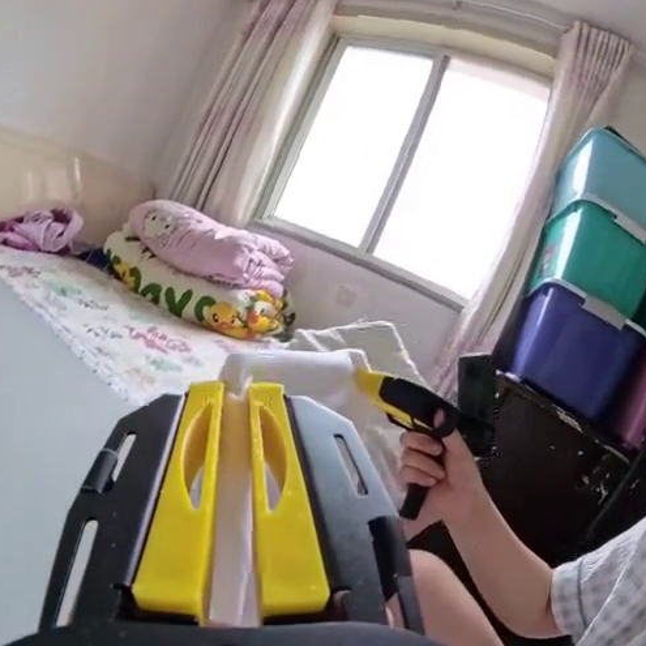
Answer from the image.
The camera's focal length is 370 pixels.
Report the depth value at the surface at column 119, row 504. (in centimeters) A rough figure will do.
Roughly 6 cm.
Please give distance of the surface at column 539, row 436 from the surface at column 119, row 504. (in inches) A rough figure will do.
Roughly 52 in.
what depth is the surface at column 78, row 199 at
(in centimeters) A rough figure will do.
Roughly 194 cm.
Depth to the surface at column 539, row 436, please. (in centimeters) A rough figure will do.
Roughly 109 cm.
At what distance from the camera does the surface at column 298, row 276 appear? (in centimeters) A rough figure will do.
Roughly 209 cm.
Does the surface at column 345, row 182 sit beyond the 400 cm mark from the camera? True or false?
False.
